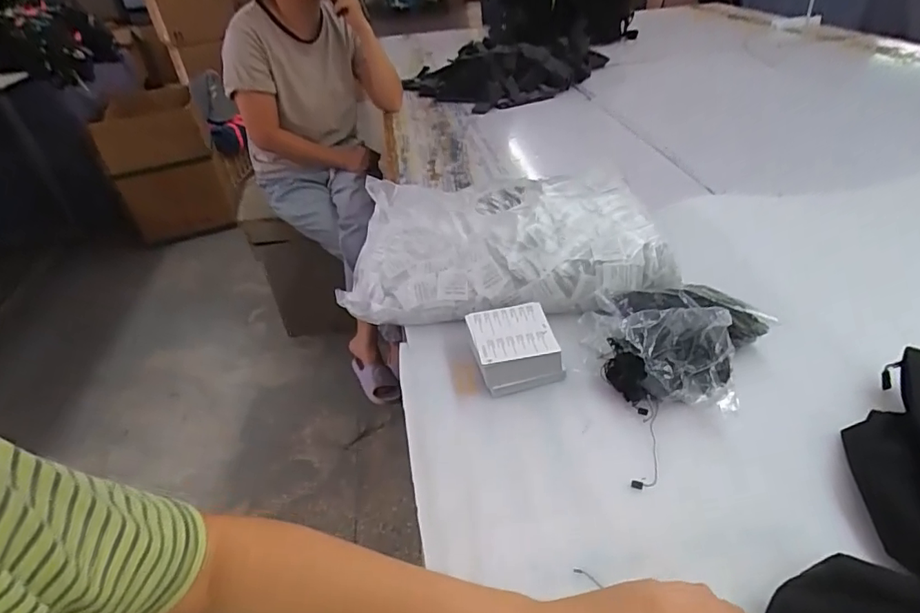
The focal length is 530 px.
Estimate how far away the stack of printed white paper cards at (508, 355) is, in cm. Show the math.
Endpoints: (506, 307), (527, 389)
True size ≈ 10.1 cm
Size in pixels = sqrt((527 - 506)^2 + (389 - 307)^2) = 85 px
Distance from the camera = focal length * true size / size in pixels = 530 * 10.1 / 85 = 63.0 cm
